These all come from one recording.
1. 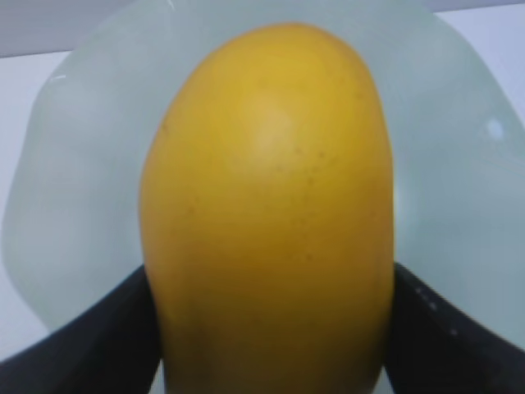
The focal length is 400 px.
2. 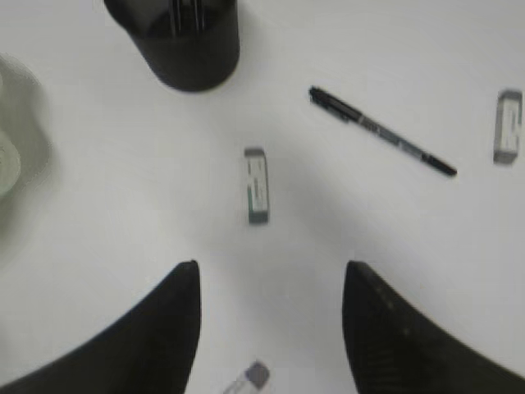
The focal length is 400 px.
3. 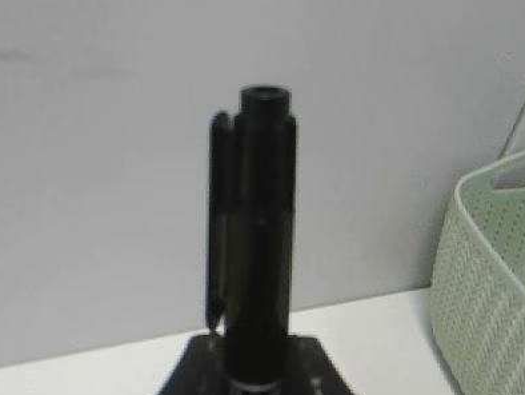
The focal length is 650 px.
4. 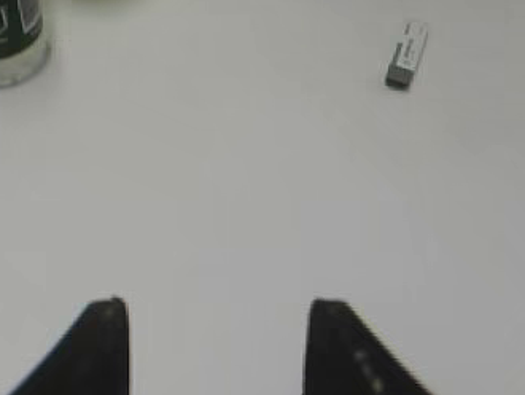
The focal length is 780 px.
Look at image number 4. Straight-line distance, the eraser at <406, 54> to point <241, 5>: 0.121 meters.
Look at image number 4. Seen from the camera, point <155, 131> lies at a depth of 0.470 meters.
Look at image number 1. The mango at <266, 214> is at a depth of 0.082 meters.
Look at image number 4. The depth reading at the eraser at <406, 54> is 0.521 meters.
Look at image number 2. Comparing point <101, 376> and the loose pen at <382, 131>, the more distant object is the loose pen at <382, 131>.
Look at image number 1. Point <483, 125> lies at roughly 0.226 meters from the camera.
